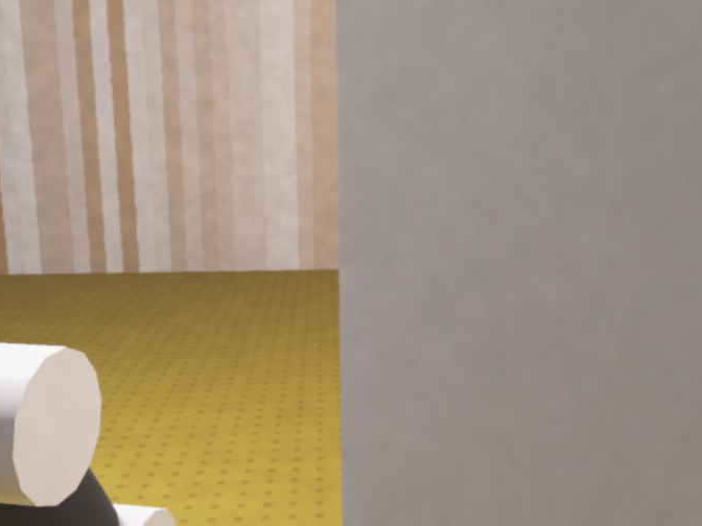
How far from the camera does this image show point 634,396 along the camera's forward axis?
0.765ft

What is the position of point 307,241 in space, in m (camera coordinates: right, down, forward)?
(-0.155, -0.077, 2.894)

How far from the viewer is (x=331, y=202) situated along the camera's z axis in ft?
9.416

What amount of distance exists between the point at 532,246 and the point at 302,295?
2.272 meters

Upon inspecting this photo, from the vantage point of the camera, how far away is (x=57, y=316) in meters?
2.292

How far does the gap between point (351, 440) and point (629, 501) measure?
0.389 ft

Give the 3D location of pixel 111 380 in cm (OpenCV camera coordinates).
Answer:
(-51.5, 25.3, 175.4)

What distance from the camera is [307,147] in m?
2.830

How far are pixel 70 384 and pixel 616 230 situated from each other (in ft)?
1.476

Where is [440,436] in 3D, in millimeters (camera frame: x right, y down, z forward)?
(32, 63, 289)

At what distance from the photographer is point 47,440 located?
0.548 meters

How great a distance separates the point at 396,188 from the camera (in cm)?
28.7

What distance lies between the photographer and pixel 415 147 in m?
0.278

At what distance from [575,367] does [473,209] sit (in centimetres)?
6.1

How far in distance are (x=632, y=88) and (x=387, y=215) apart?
0.102m

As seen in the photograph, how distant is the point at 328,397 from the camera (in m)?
1.634

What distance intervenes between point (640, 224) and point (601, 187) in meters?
0.016

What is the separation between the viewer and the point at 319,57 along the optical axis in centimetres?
277.3
